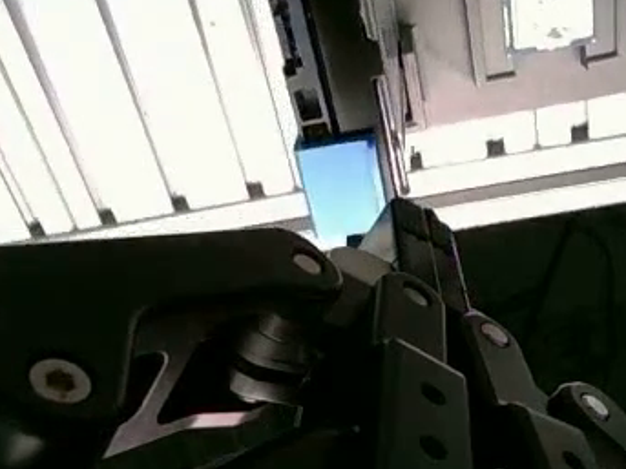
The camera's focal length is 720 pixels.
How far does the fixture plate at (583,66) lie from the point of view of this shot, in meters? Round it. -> 0.32 meters
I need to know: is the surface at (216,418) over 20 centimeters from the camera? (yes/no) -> no
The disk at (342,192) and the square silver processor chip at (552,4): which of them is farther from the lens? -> the square silver processor chip
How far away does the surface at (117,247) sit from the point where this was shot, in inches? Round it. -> 4 inches
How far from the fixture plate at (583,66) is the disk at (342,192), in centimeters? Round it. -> 18 centimeters
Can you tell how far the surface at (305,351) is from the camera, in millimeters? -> 113 millimeters
